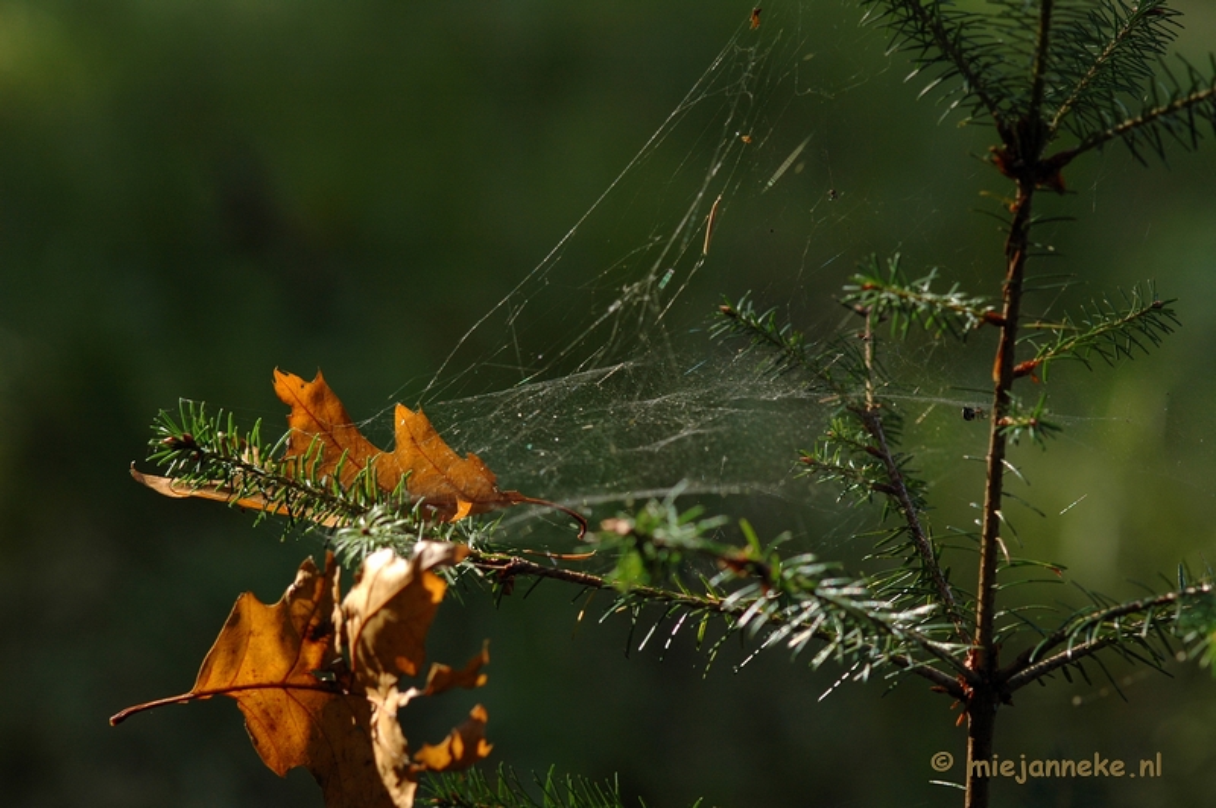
Query: Camera-wise, the evergreen sprig near [766, 596] or the brown autumn leaf near [354, 451], which is closer? Format: JSON
Result: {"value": "evergreen sprig"}
Query: Can you estimate how long the brown autumn leaf near [354, 451] is (millimetres)? A rough figure will do. Format: JSON
Result: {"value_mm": 152}
Query: What's the evergreen sprig near [766, 596]'s width (millimetres)? A rough figure will do. Format: JSON
Result: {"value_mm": 36}
Query: How far are the brown autumn leaf near [354, 451] and the evergreen sprig near [766, 596] from each other (millimetres)? A rough figure will do. Format: JSON
Result: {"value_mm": 177}
Query: How much jaw opening does the conifer branch near [257, 470] require (millimetres)? A rough figure will do. Format: JSON
Result: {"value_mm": 26}
